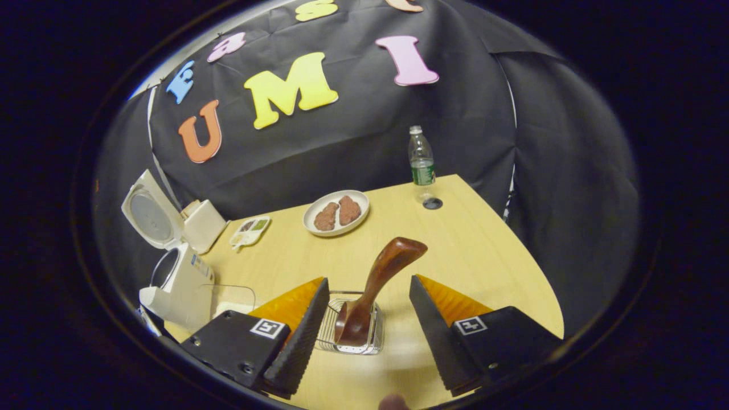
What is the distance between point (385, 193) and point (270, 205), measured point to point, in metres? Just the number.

0.521

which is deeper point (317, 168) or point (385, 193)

point (317, 168)

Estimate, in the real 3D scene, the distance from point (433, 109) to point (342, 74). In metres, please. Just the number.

0.371

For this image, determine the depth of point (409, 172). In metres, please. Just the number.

0.689

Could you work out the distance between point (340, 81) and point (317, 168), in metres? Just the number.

0.400

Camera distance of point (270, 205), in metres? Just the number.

0.749

